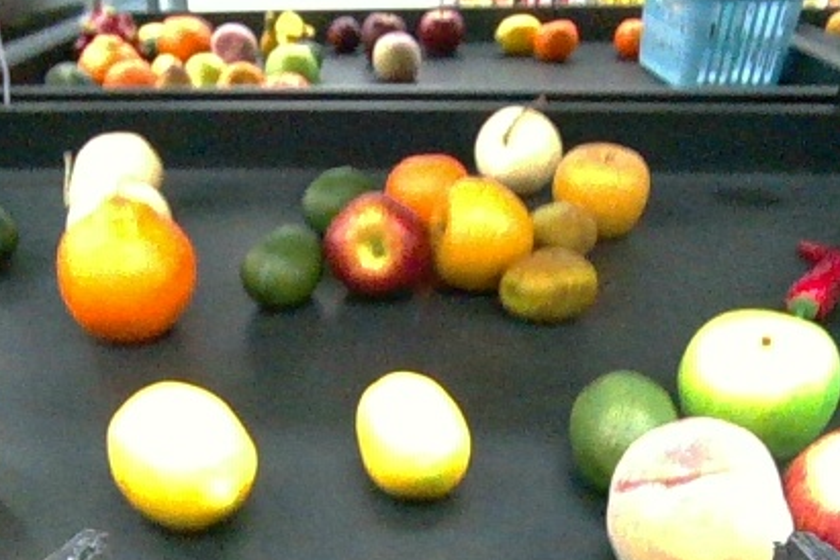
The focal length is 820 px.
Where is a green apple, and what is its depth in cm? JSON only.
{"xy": [759, 368], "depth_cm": 43.8}
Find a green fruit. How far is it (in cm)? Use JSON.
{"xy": [622, 405], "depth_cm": 42.5}
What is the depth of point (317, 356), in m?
0.580
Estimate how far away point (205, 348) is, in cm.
59.1
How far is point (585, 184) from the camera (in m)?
0.737
